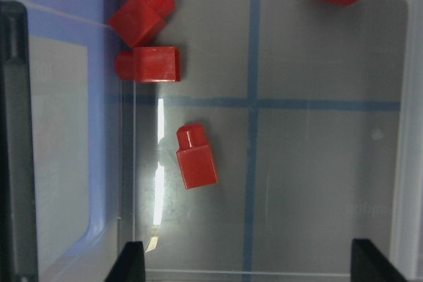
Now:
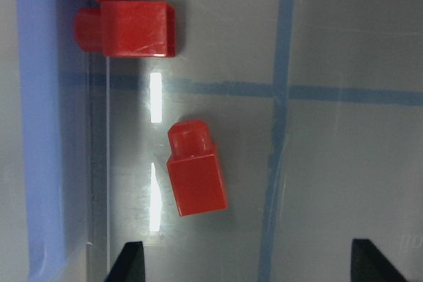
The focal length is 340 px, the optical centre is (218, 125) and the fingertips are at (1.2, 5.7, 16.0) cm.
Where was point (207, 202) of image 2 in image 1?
[204, 178]
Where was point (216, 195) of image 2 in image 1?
[210, 173]
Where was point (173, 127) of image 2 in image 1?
[180, 129]
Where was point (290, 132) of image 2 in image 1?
[261, 132]
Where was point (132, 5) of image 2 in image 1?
[153, 49]
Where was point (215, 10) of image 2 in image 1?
[206, 50]
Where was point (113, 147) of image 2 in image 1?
[137, 146]
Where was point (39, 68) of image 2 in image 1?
[96, 91]
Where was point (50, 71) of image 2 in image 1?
[101, 93]
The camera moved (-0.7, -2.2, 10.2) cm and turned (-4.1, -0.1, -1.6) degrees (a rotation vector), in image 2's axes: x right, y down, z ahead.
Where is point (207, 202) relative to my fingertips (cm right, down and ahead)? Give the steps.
Same point in image 1: (204, 178)
Lens distortion: small
With the camera's turn undone = (204, 178) rotated by (4.1, 0.1, 1.6) degrees = (204, 153)
Shift in y = 153 - 202 = -49 px
Pixels from centre = 153 - 125 = 28 px
Depth = (focal length * move down - pixels from centre * move ahead) / shift = (340 * (-2.2) - 28 * 10.2) / (-49) = (-748 - 285.6) / (-49) = -1033.6 / (-49) = 21.1 cm
Right of the camera = (x - centre x) * depth / focal length = (207 - 218) * 21.1 / 340 = -0.7 cm
Down from the camera = (y - centre y) * depth / focal length = (202 - 125) * 21.1 / 340 = 4.8 cm
From the fingertips = (right, down, depth) - fingertips = (-0.7, 4.8, 21.1) - (1.2, 5.7, 16.0) = (-1.9, -0.9, 5.1) cm
Would closing now pinch that exact spot? no
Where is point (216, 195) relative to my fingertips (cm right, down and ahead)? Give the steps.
Same point in image 1: (210, 173)
Lens distortion: small
With the camera's turn undone = (210, 173) rotated by (4.1, 0.1, 1.6) degrees = (210, 148)
Shift in y = 148 - 195 = -47 px
Pixels from centre = 148 - 125 = 23 px
Depth = (focal length * move down - pixels from centre * move ahead) / shift = (340 * (-2.2) - 23 * 10.2) / (-47) = (-748 - 234.6) / (-47) = -982.6 / (-47) = 20.9 cm
Right of the camera = (x - centre x) * depth / focal length = (216 - 218) * 20.9 / 340 = -0.1 cm
Down from the camera = (y - centre y) * depth / focal length = (195 - 125) * 20.9 / 340 = 4.3 cm
From the fingertips = (right, down, depth) - fingertips = (-0.1, 4.3, 20.9) - (1.2, 5.7, 16.0) = (-1.3, -1.4, 4.9) cm
Would closing now pinch that exact spot? no
